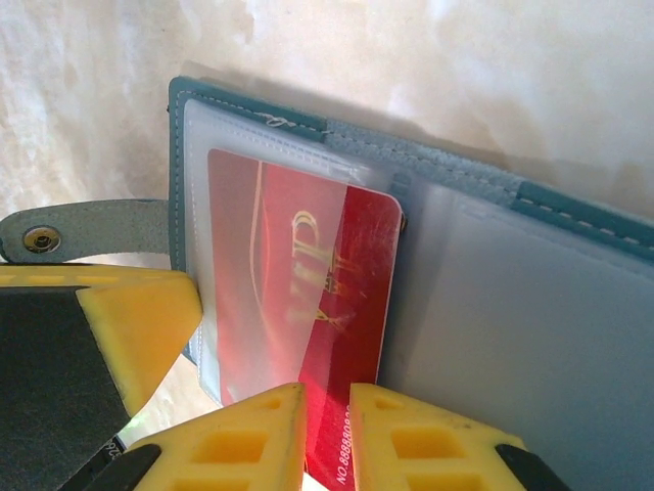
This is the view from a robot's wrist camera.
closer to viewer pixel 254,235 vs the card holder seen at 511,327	The card holder seen at 511,327
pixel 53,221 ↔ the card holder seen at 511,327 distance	13 cm
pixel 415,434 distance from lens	7 cm
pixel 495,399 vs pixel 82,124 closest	Pixel 495,399
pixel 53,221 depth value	12 cm
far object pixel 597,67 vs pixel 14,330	Pixel 14,330
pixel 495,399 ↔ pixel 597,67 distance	6 cm
